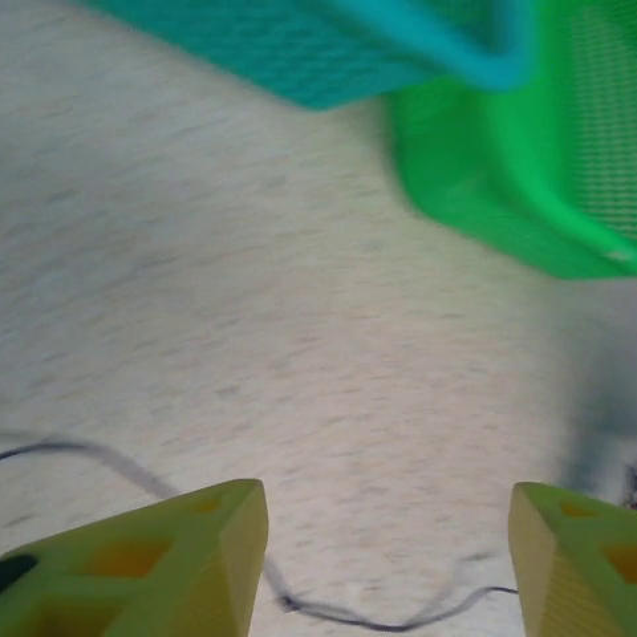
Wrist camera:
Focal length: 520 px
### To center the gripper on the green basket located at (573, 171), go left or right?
Right.

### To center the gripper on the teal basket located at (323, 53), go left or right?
Left.

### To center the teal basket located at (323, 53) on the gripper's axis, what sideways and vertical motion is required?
Left: 2.7 centimetres, up: 7.4 centimetres.

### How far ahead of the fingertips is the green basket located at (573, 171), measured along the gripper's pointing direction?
38.7 centimetres.

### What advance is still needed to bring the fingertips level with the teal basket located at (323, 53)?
16.1 centimetres.

